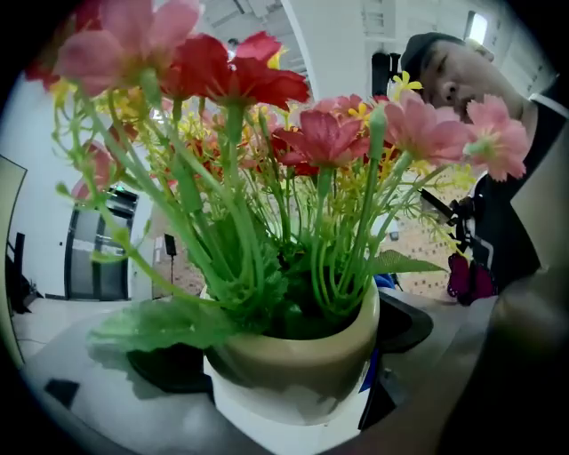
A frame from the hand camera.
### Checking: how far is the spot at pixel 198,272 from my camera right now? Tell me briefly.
Roughly 1.98m from the viewpoint.

